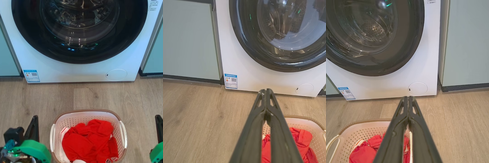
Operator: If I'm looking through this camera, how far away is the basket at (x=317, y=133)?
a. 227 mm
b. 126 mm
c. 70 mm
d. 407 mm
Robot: d
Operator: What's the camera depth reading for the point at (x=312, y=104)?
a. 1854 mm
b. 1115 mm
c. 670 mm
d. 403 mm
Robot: c
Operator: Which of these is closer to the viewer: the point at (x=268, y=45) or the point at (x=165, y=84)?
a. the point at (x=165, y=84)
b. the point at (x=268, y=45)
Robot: b
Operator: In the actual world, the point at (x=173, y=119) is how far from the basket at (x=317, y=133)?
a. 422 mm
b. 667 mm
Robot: b
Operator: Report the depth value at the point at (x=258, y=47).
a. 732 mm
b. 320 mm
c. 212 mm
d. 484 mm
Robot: d
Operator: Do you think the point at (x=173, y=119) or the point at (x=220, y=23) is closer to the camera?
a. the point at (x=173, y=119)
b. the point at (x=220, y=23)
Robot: b
